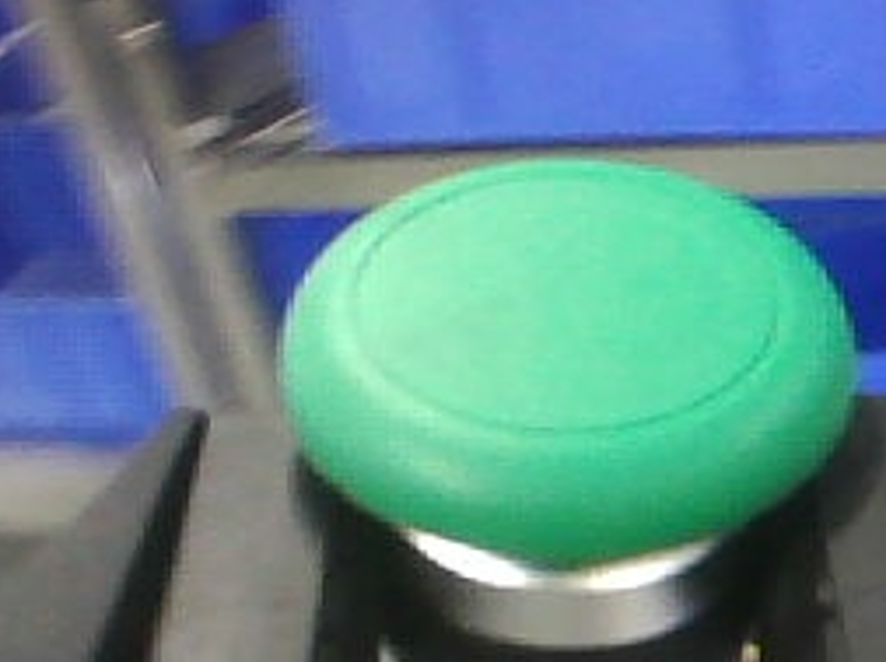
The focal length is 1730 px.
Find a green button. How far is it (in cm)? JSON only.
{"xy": [558, 359], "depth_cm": 10.5}
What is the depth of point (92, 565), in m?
0.094
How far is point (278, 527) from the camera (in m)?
0.101
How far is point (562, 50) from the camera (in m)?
1.056
